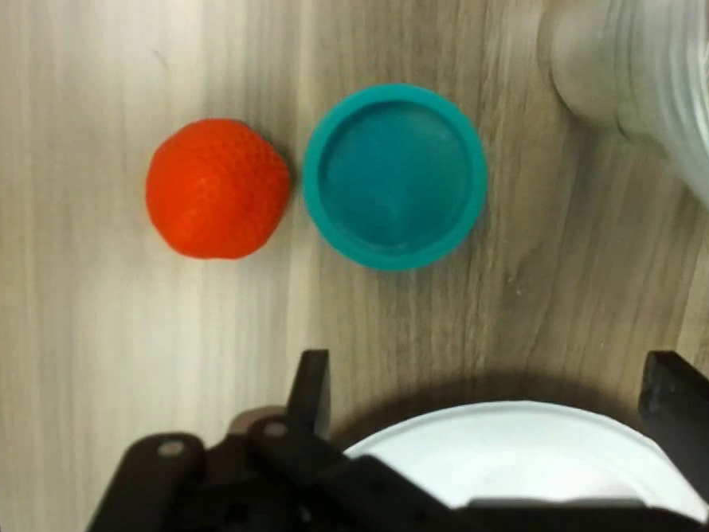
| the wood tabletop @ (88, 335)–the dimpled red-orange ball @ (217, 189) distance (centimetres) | 9.9 |
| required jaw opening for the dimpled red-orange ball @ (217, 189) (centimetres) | 4.4 |
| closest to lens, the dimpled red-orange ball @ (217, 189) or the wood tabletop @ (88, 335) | dimpled red-orange ball |
